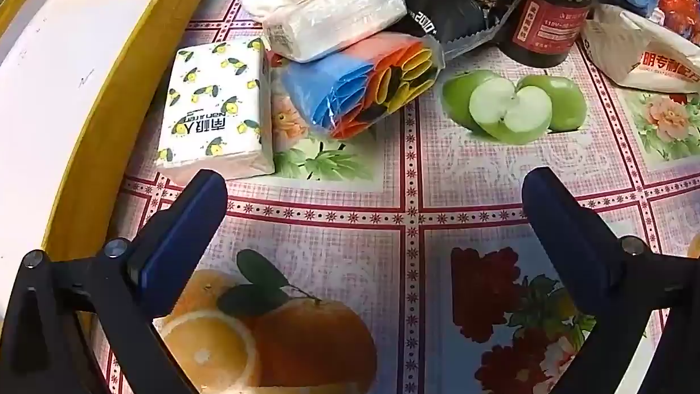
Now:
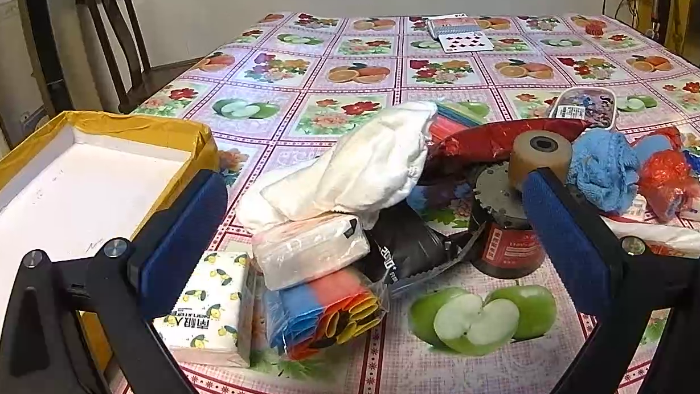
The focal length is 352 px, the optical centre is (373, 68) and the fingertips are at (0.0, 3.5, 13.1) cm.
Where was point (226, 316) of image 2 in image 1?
[244, 109]
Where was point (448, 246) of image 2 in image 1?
[486, 14]
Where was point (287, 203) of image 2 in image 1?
out of view
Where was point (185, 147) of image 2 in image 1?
out of view
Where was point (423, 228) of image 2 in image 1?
out of view
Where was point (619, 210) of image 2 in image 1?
[646, 10]
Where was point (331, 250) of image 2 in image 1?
[367, 9]
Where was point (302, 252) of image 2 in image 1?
[336, 10]
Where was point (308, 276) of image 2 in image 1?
[343, 41]
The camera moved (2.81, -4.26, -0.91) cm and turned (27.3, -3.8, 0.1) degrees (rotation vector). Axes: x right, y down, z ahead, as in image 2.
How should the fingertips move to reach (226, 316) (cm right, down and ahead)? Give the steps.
Same point in image 1: (244, 109)
Lens distortion: too large to triangulate
Depth ≈ 13.7 cm
Right of the camera ≈ -7.6 cm
Down from the camera ≈ 12.8 cm
From the fingertips = (right, down, depth) - fingertips = (-7.6, 12.8, 13.7) - (0.0, 3.5, 13.1) = (-7.6, 9.3, 0.6) cm
Between the fingers? no
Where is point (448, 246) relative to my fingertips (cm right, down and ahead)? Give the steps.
Same point in image 1: (486, 14)
Lens distortion: significant, but it mostly cancels in the depth
Without the rotation = (486, 14) rotated by (-27.3, 3.8, -0.1) degrees = (518, 187)
Disparity in x = 518 - 448 = 70 px
Pixels from centre = 518 - 373 = 145 px
Depth = (focal length · move right - pixels from centre · move ahead) / disparity = (352 · 2.81 - 145 · (-0.91)) / 70 = (989.12 - (-131.95)) / 70 = 1121.07 / 70 = 16.0 cm
Right of the camera ≈ 3.8 cm
Down from the camera ≈ 9.0 cm
From the fingertips = (right, down, depth) - fingertips = (3.8, 9.0, 16.0) - (0.0, 3.5, 13.1) = (3.8, 5.5, 2.9) cm
Between the fingers? no
